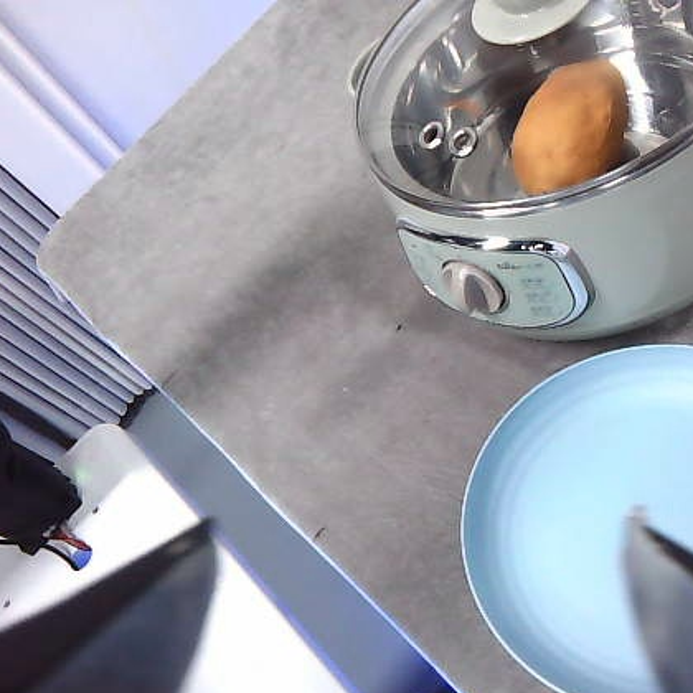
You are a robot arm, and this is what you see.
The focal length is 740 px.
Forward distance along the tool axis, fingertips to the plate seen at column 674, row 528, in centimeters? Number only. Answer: 22.4
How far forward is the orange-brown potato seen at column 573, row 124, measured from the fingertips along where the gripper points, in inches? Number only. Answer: 13.5
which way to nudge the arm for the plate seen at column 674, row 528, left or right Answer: right
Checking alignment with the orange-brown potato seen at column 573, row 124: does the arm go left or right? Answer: right
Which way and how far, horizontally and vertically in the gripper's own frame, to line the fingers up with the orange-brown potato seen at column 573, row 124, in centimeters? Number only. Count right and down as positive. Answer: (8.8, -6.2)
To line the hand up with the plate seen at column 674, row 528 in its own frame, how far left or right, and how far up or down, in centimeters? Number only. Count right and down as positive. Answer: (13.3, 13.5)
